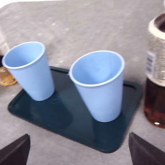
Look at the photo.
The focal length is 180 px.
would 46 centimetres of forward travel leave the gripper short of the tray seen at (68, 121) no
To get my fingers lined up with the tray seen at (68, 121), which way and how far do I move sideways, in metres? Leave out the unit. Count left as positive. +0.021
